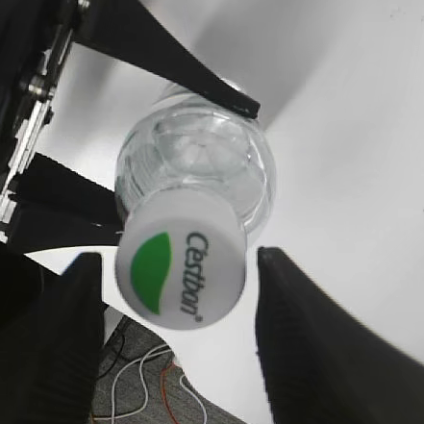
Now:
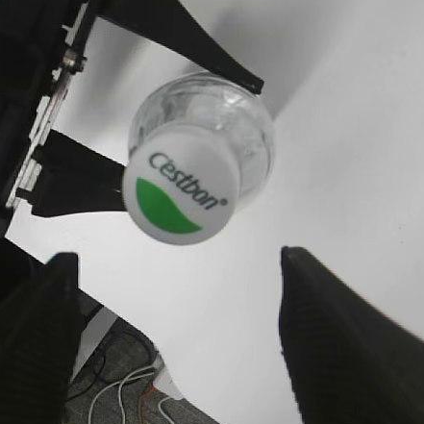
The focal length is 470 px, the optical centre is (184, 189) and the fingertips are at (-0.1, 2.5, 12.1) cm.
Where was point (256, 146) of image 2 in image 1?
[255, 175]
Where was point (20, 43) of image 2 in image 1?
out of view
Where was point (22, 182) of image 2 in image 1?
out of view
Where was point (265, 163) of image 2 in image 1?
[266, 193]
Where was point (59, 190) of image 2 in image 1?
[33, 226]
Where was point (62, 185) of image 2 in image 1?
[36, 220]
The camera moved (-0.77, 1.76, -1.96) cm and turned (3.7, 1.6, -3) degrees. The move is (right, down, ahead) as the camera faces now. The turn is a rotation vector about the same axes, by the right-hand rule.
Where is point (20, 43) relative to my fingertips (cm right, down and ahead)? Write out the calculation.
In image 1: out of view, so can't triangulate
Depth by eye ~ 15.3 cm
Right of the camera = (x - centre x) * depth / focal length = (20 - 184) * 15.3 / 470 = -5.3 cm
Down from the camera = (y - centre y) * depth / focal length = (43 - 189) * 15.3 / 470 = -4.8 cm
Offset = (right, down, depth) - fingertips = (-5.3, -4.8, 15.3) - (-0.1, 2.5, 12.1) = (-5.2, -7.3, 3.2) cm
Between the fingers? no
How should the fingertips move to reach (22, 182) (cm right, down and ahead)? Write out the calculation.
In image 1: out of view, so can't triangulate
Depth by eye ~ 19.1 cm
Right of the camera = (x - centre x) * depth / focal length = (22 - 184) * 19.1 / 470 = -6.6 cm
Down from the camera = (y - centre y) * depth / focal length = (182 - 189) * 19.1 / 470 = -0.3 cm
Offset = (right, down, depth) - fingertips = (-6.6, -0.3, 19.1) - (-0.1, 2.5, 12.1) = (-6.5, -2.8, 7.0) cm
Between the fingers? no
